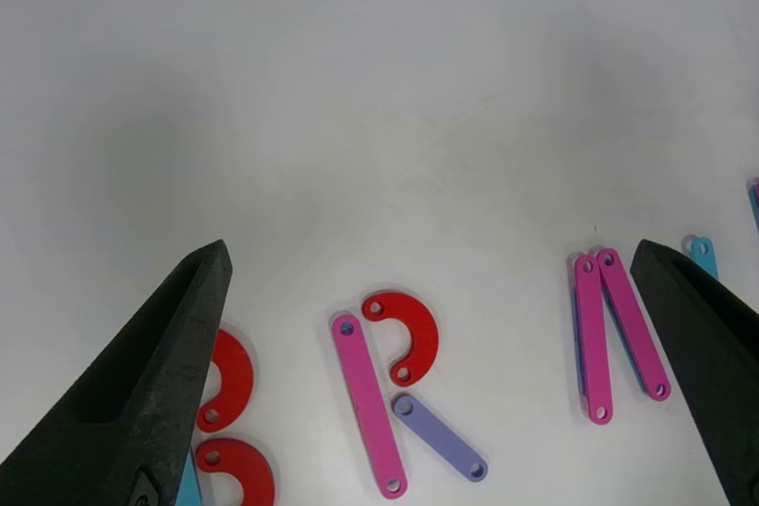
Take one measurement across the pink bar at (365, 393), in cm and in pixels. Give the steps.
True size ≈ 13.2 cm
Endpoints: (342, 315), (396, 498)
Size in pixels = √((396 − 342)² + (498 − 315)²) = 191 px
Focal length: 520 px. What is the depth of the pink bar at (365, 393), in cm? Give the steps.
Distance from the camera = focal length × true size ÷ size in pixels = 520 × 13.2 ÷ 191 = 35.9 cm
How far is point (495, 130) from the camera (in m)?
0.40
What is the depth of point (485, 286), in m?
0.39
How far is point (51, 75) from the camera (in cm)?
33.4
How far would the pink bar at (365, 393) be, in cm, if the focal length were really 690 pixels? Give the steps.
Distance from the camera = focal length × true size ÷ size in pixels = 690 × 13.2 ÷ 191 = 47.7 cm
